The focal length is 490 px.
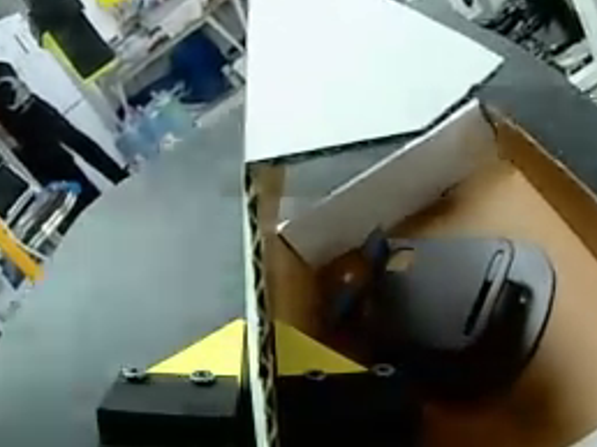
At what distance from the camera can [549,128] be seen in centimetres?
25.9

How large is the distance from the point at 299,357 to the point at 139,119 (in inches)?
155.72

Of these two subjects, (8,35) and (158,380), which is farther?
(8,35)

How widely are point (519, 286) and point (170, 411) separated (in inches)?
5.59

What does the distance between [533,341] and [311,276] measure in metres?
0.137

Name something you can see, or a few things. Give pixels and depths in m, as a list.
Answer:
- stand [454, 302]: 0.176 m

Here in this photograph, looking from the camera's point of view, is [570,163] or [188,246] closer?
[570,163]

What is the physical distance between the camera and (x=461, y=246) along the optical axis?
193 millimetres

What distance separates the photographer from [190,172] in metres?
0.594

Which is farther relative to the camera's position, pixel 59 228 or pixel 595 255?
pixel 59 228

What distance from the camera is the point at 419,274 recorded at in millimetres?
194

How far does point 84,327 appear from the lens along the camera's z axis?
1.425 feet

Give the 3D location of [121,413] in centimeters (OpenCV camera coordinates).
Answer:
(-2.9, 3.3, 7.5)

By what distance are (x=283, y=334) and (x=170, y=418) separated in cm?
3.9

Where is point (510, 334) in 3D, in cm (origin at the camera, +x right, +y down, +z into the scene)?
(7.7, 4.2, 16.4)

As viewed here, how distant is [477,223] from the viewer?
23.6cm

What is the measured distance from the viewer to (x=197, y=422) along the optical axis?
0.250ft

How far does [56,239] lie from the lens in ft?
5.643
